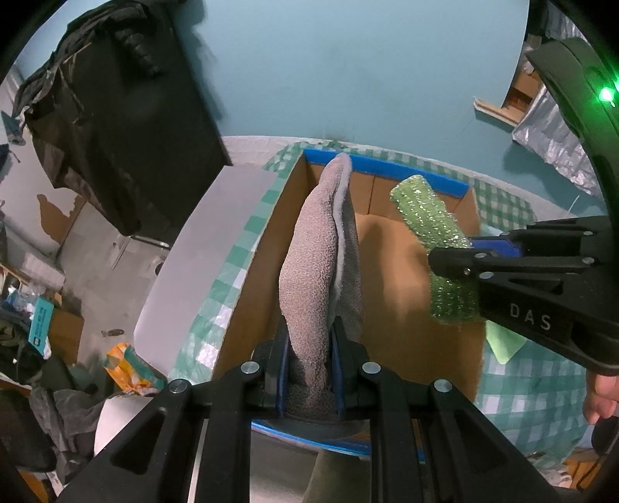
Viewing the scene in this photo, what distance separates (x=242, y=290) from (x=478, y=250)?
0.600 feet

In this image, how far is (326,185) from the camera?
0.462 feet

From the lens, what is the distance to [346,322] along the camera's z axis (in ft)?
0.36

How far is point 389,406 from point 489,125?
3.035 feet

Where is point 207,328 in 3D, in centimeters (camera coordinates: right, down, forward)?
(-13.8, 9.3, 29.6)

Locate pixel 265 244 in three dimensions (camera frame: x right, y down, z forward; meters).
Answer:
(-0.042, -0.016, 0.235)

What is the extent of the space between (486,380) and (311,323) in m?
0.31

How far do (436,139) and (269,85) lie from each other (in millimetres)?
634

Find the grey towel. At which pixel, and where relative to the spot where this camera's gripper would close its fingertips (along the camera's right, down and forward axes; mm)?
(321, 255), offset (6, -37, -29)

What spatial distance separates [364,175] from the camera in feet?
0.94

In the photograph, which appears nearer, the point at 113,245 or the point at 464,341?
the point at 464,341

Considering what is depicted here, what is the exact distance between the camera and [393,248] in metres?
0.33

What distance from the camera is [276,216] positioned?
0.803 ft

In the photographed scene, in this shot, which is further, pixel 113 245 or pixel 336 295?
pixel 113 245

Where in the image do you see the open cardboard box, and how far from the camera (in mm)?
(391,279), 308 mm

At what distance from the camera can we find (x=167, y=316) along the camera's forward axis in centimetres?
30.6

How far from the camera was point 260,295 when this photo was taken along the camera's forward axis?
9.62 inches

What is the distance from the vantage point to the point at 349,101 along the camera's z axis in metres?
0.67

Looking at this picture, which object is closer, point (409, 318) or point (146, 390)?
point (409, 318)
